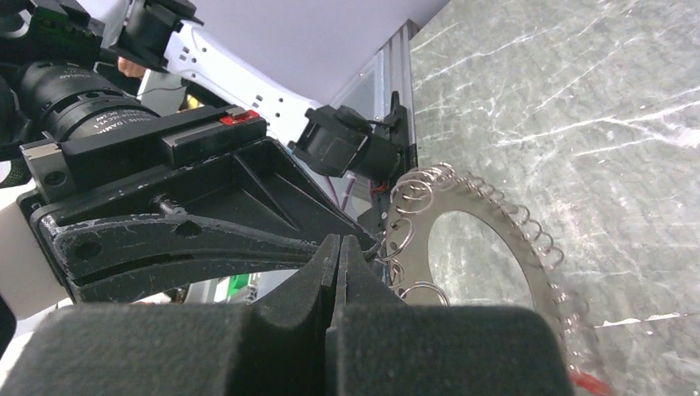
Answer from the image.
Need depth of the point at x=441, y=152 from the camera.
A. 18 inches
B. 37 inches
A
how far the point at x=68, y=196 from the point at x=634, y=99
A. 7 inches
B. 15 inches
C. 10 inches
D. 5 inches
B
Between the point at x=554, y=115 and the point at x=543, y=225, what's the distance?
A. 3 inches
B. 4 inches
B
From the camera's point of view, which is nearer: the point at x=554, y=115 or the point at x=634, y=99?
A. the point at x=634, y=99
B. the point at x=554, y=115
A
From where the camera stands, is the point at x=277, y=165 or the point at x=335, y=55 closer?
A. the point at x=277, y=165
B. the point at x=335, y=55
A
I'd like the distance from the camera to the point at x=543, y=225.
A. 18 inches
B. 8 inches
C. 27 inches
D. 12 inches
D
